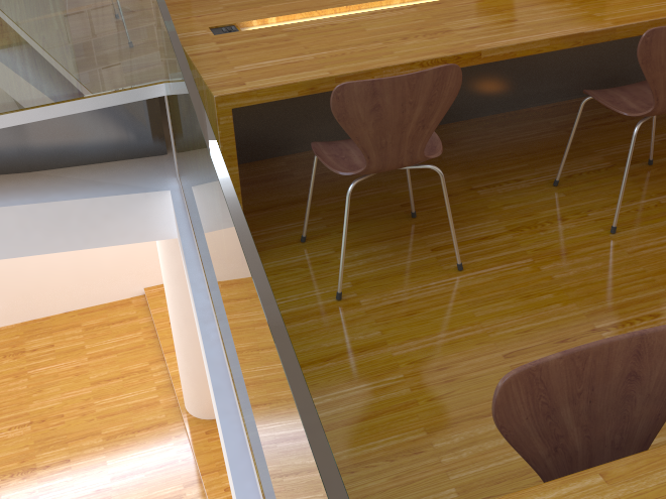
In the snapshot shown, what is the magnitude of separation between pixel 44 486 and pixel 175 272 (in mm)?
1781

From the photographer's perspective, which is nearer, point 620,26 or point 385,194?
point 620,26

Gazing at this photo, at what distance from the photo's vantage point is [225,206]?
1.73 meters

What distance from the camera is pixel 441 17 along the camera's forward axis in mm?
3077

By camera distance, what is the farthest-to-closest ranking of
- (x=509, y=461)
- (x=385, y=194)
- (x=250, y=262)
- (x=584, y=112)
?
(x=584, y=112) → (x=385, y=194) → (x=509, y=461) → (x=250, y=262)

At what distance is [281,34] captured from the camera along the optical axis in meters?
3.00

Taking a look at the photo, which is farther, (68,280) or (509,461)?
(68,280)

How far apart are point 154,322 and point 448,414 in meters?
5.60

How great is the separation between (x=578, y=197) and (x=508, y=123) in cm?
66

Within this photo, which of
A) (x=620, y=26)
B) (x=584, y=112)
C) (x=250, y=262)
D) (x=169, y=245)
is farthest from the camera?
(x=169, y=245)

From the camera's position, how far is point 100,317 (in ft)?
25.6

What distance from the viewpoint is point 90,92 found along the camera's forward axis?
321 centimetres

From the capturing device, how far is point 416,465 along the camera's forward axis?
2155 millimetres

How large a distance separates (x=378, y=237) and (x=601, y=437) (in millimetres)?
1600

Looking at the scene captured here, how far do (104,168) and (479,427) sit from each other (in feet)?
6.59

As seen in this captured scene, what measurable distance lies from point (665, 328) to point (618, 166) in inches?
81.0

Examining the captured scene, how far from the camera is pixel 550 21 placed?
9.82 feet

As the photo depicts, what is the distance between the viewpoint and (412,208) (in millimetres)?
3100

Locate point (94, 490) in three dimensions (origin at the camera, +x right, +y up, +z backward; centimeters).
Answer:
(-163, -165, -612)

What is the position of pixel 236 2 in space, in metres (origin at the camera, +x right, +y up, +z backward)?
(-0.44, 1.14, -4.10)

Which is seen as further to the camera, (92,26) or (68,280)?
(68,280)

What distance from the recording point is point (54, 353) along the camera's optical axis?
7.40 m

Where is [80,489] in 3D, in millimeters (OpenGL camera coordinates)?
(-1731, -1644, -6129)
